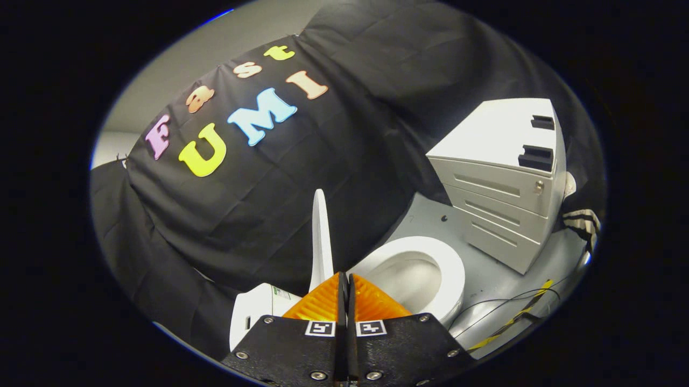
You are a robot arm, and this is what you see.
Question: Locate a drawer cabinet with one point. If it isn't there, say "NOT_FOUND".
Answer: (500, 177)

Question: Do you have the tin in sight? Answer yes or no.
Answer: no

